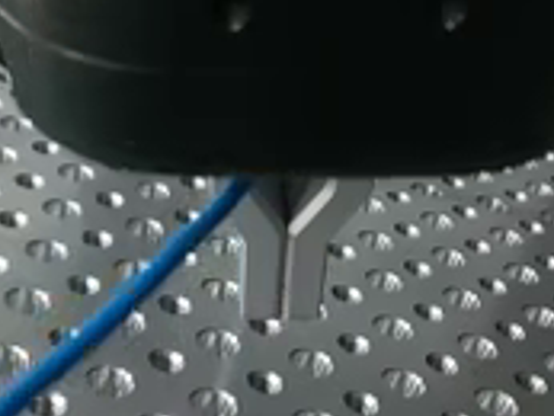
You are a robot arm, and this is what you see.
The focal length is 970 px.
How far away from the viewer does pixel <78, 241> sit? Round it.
Roughly 0.22 m.
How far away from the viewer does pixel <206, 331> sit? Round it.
Roughly 0.20 m.
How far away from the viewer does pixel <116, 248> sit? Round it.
Roughly 0.22 m.
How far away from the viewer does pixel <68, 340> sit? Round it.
Roughly 0.19 m.
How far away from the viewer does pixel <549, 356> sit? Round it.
Roughly 0.23 m.
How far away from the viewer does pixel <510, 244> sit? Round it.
Roughly 0.28 m.
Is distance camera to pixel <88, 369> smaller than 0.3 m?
Yes.
